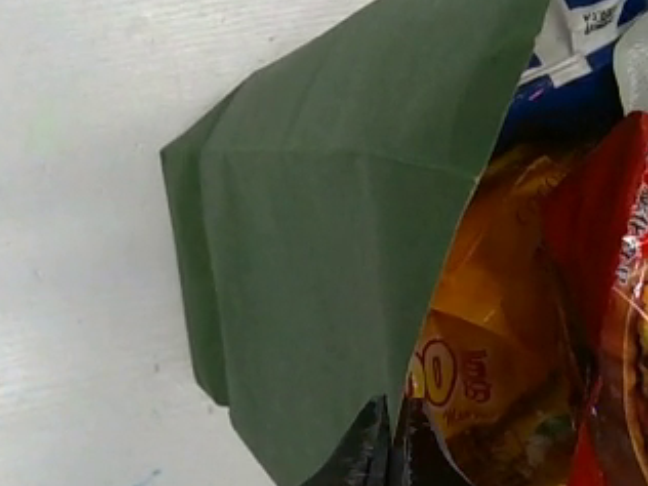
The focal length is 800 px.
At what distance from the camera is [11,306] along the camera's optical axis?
354mm

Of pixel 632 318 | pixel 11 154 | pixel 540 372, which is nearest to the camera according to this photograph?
pixel 632 318

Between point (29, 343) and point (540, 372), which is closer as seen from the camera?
point (540, 372)

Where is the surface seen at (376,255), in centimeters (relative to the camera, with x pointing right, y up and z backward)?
(1.0, -0.2, -14.2)

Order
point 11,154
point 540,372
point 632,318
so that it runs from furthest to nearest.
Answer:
1. point 11,154
2. point 540,372
3. point 632,318

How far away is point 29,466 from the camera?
0.363m

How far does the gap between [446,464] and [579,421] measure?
0.065 m

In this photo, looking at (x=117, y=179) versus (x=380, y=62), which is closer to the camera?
(x=380, y=62)

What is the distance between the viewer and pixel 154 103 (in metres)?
0.357

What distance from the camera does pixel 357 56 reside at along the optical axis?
0.174 m

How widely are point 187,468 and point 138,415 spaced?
0.035m

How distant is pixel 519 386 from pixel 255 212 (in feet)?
0.307

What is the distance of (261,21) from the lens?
0.363 metres

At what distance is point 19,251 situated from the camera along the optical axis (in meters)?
0.352

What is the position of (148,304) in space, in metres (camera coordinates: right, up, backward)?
(-0.076, -0.028, -0.366)

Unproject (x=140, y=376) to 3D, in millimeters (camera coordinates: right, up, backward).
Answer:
(-80, -60, -369)

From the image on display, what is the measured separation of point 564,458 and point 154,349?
23.9cm

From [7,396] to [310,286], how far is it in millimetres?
222

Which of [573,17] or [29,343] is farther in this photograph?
[29,343]

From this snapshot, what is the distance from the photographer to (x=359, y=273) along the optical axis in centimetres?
15.2

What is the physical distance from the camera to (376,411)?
0.133 meters

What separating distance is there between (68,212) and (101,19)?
8.1cm

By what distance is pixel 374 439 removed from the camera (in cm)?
11.8
